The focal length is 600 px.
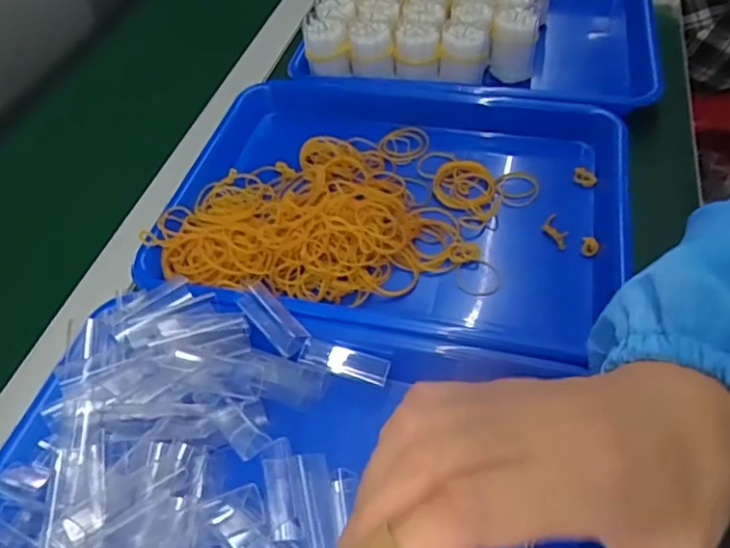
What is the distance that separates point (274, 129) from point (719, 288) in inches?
16.53

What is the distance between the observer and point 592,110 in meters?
0.49

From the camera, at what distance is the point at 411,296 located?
0.41m

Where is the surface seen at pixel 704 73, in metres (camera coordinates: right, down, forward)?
(0.522, -0.308, 0.924)

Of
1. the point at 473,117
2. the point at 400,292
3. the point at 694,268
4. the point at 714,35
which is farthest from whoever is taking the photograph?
the point at 714,35

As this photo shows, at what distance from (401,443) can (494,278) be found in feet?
0.78

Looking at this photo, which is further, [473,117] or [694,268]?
[473,117]

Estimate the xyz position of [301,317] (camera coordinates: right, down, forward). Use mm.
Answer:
(-39, 27, 372)

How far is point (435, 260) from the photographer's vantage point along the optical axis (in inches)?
16.77

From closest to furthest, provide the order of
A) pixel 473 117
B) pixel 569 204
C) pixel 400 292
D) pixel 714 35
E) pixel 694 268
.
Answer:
pixel 694 268, pixel 400 292, pixel 569 204, pixel 473 117, pixel 714 35

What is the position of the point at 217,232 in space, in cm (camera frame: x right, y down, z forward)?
(-10.4, -2.9, 42.7)

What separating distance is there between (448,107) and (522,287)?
7.44 inches

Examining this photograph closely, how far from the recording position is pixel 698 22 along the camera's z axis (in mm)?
897

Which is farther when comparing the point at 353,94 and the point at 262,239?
the point at 353,94

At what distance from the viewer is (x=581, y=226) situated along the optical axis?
17.14 inches

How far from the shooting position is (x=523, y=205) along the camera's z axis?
1.503 ft

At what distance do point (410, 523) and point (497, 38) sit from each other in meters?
0.46

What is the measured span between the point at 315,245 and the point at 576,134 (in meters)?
0.24

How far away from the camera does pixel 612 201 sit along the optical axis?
1.466 feet

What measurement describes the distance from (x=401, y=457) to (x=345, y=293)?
0.22 metres

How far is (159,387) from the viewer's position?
344 mm

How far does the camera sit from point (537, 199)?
0.46 meters

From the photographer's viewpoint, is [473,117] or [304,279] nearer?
[304,279]
